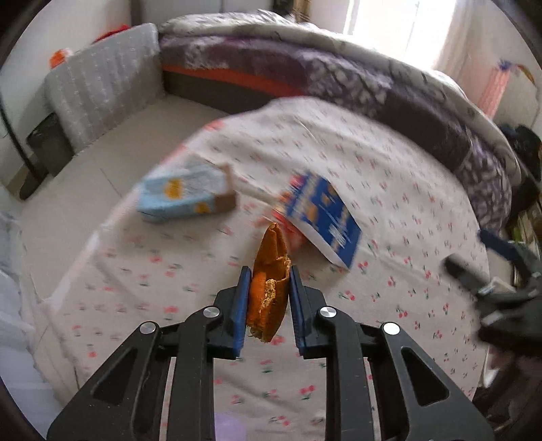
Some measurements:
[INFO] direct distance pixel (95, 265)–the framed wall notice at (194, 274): Framed wall notice not visible
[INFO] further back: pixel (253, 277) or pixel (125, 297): Pixel (125, 297)
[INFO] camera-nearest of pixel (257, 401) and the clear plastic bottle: Not in frame
